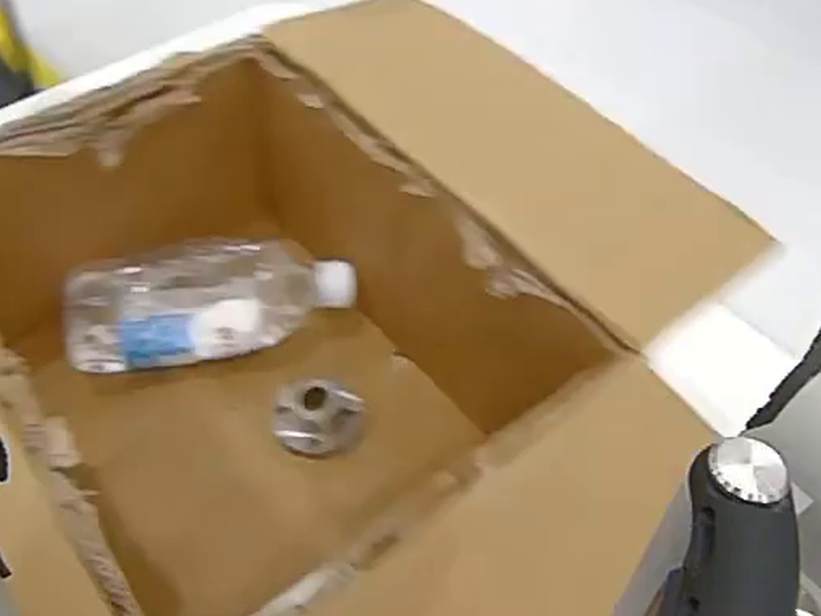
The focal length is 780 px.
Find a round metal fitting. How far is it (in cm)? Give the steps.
Position in the image: (320, 410)
Edge pixels: (273, 419), (365, 419)
Size in the image = 365 - 273 = 92 px
Physical size: about 5.5 cm
Distance = focal length * physical size / size in the image = 780 * 5.5 / 92 = 46.6 cm
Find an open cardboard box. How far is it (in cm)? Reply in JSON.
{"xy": [534, 128], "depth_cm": 43.9}
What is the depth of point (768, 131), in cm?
172.0
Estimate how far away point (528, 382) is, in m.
0.418
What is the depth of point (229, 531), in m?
0.444
